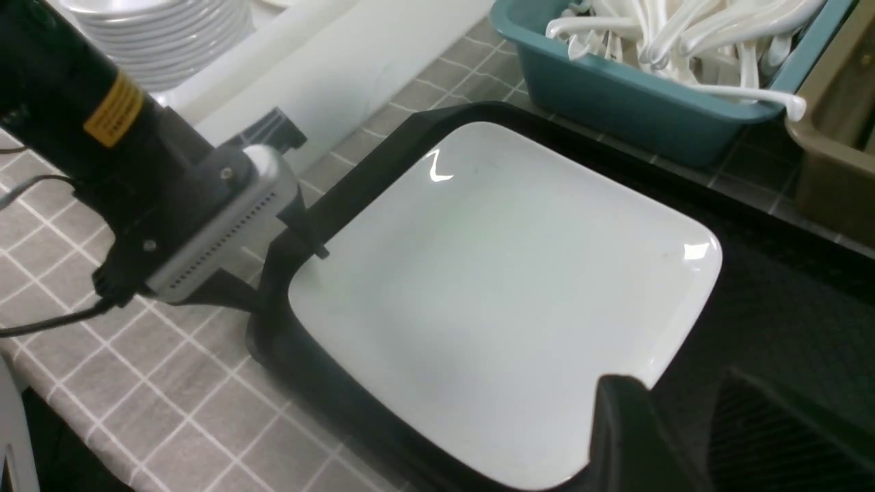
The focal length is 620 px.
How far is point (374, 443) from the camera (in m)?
0.384
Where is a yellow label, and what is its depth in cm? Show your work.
Location: (113, 110)
Opposite edges: (97, 140), (134, 84)
Size in the image = √((134 − 97)² + (140 − 84)²) = 67 px
Real size ≈ 3.2 cm
Distance from the camera = focal length × real size ÷ size in the image = 620 × 3.2 ÷ 67 = 29.6 cm
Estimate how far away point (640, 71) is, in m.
0.443
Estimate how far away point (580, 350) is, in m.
0.412
